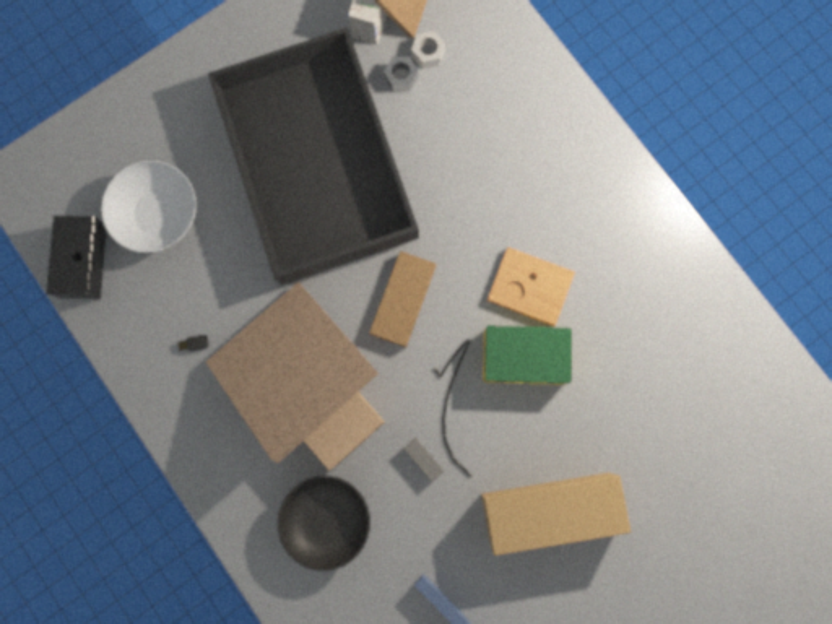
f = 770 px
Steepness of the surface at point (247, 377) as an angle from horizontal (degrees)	29°
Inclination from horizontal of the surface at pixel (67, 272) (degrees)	0°
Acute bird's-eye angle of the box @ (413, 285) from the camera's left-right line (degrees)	70°
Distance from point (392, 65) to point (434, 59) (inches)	2.2 inches
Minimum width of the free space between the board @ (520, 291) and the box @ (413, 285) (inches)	2.9 inches
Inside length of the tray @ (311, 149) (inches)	10.5 inches
